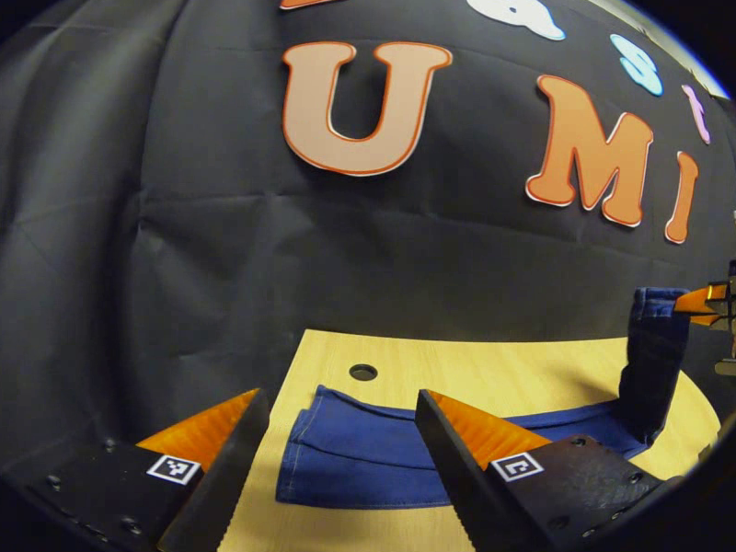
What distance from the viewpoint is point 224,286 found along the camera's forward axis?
0.571 m

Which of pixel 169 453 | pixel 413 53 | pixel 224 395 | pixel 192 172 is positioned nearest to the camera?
pixel 169 453

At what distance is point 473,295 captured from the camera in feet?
2.059

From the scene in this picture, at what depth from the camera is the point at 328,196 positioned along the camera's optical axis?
0.530m

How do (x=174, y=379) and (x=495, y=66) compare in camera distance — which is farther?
(x=174, y=379)

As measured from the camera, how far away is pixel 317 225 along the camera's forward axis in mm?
561

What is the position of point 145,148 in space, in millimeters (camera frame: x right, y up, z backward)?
(-437, 291, -411)

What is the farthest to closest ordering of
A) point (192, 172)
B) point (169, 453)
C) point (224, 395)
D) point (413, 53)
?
1. point (224, 395)
2. point (192, 172)
3. point (413, 53)
4. point (169, 453)

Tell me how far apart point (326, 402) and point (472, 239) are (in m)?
0.434

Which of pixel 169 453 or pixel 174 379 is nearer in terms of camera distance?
pixel 169 453

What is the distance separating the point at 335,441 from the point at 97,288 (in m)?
0.515

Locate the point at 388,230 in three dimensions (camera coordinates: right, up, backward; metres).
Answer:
(0.041, 0.099, -0.559)

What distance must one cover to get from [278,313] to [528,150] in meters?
0.657

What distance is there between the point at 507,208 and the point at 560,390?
45.1cm

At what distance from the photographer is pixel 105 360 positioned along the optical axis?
0.394 metres

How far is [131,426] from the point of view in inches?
16.89

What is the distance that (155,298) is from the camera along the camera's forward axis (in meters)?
0.502

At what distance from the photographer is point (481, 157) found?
472 mm

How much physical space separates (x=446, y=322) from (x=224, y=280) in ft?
1.674

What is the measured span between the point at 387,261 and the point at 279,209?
0.808 feet

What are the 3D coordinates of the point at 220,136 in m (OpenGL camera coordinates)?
(-0.271, 0.299, -0.445)

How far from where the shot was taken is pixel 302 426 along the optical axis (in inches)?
14.42

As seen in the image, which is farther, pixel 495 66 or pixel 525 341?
pixel 525 341
